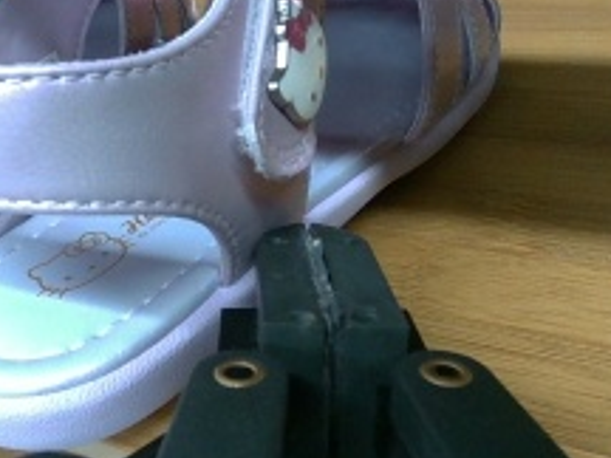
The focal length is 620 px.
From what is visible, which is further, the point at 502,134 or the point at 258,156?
the point at 502,134

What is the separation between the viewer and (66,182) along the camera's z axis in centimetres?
7.3

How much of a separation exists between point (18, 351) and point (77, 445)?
0.67 inches

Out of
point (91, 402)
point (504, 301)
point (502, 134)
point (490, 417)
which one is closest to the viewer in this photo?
point (490, 417)

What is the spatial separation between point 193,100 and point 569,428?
0.253ft

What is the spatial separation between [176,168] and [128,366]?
31 mm

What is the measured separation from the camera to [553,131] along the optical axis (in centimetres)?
16.0

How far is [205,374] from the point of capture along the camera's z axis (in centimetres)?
6.9

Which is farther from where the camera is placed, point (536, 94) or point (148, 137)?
point (536, 94)

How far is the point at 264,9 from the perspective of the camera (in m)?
0.086

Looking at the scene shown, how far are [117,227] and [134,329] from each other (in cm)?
4.0

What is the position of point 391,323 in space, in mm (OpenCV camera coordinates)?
(10, 11, 75)

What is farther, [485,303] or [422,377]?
[485,303]

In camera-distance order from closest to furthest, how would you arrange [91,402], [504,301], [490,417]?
1. [490,417]
2. [91,402]
3. [504,301]

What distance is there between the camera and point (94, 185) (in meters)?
0.075

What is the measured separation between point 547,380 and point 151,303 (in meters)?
0.068

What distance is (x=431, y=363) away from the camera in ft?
0.234

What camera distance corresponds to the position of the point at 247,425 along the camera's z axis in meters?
0.061

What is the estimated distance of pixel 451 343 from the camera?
11.7 cm

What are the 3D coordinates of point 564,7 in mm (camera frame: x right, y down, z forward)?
(84, -72, 209)

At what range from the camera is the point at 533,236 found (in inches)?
5.28

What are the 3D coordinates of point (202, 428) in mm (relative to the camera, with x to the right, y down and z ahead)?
(-10, 20, 60)
